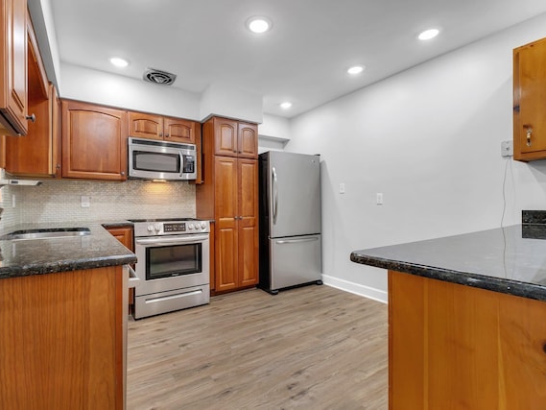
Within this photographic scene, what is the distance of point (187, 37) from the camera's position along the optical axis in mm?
2307

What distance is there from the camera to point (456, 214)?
2564 mm

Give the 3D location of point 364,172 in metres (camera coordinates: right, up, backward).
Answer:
(1.06, 0.38, -3.33)

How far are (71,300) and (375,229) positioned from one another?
9.63ft

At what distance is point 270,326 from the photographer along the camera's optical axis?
97.5 inches

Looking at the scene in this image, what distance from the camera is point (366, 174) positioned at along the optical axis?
3.31m

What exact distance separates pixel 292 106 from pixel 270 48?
4.75 feet

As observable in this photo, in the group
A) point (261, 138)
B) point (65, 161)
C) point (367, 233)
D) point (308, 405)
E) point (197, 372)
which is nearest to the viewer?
point (308, 405)

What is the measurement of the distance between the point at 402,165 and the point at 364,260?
243cm

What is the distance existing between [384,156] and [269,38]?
1.70m

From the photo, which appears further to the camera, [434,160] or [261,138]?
[261,138]

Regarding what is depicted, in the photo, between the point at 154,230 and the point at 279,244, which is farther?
the point at 279,244

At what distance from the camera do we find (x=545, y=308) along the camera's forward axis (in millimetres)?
583

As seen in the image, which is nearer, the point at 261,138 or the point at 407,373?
the point at 407,373

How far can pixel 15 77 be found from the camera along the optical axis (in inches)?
38.1

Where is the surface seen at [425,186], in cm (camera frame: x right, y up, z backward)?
(147, 18, -278)

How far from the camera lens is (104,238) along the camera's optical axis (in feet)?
4.81

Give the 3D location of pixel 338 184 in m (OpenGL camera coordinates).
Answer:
(0.83, 0.26, -3.65)

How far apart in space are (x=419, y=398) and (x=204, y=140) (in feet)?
10.5

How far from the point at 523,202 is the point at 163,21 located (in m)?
3.02

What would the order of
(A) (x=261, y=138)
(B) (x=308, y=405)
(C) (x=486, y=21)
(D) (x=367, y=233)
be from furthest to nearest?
1. (A) (x=261, y=138)
2. (D) (x=367, y=233)
3. (C) (x=486, y=21)
4. (B) (x=308, y=405)

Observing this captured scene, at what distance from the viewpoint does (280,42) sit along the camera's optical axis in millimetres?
2407

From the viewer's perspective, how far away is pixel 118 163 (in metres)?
2.91
